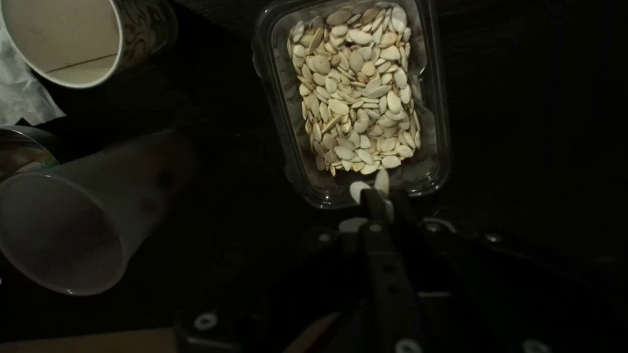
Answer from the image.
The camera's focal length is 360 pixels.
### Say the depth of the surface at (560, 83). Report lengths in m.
About 0.335 m from the camera.

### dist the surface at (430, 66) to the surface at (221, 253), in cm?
I'd say 33.2 cm.

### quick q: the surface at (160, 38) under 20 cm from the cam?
no

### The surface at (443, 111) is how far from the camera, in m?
I'd estimate 0.288 m.

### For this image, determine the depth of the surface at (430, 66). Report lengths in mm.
About 282 mm from the camera.

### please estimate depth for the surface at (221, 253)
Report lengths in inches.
Approximately 18.1 in.

